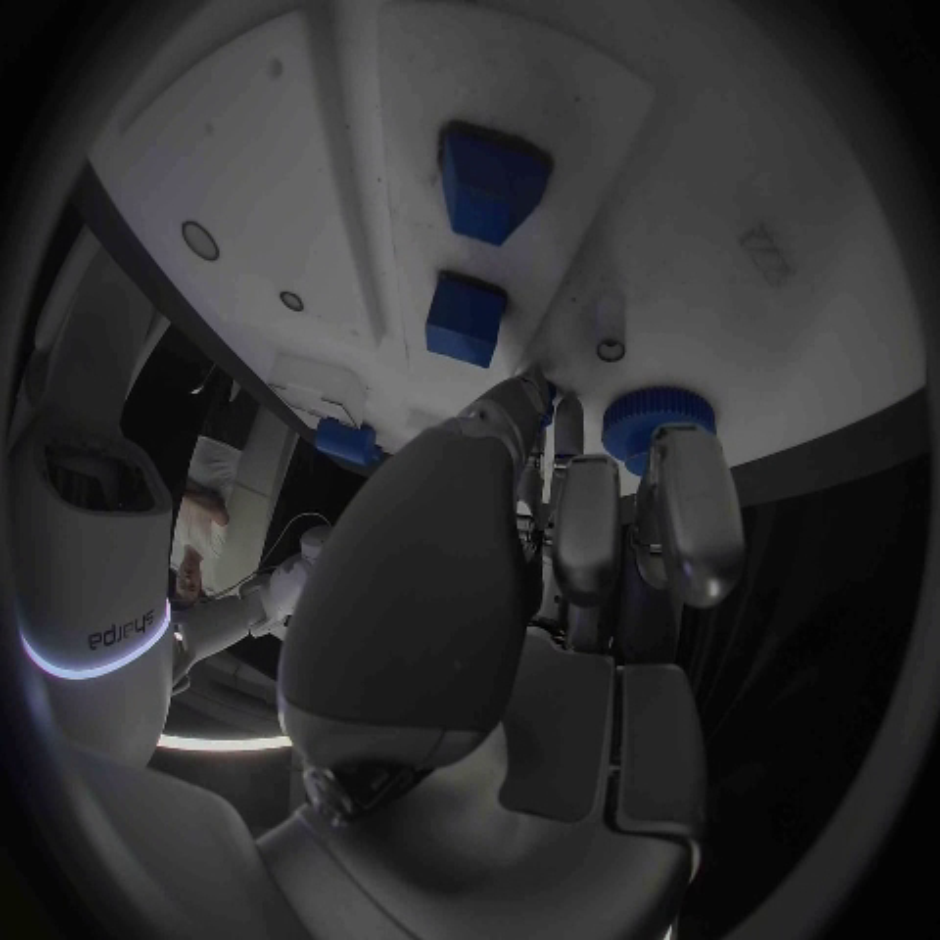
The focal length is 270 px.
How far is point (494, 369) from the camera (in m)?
0.111
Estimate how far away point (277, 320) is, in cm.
10.7
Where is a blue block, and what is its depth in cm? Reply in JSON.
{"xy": [465, 318], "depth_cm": 7.2}
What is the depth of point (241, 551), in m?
1.281
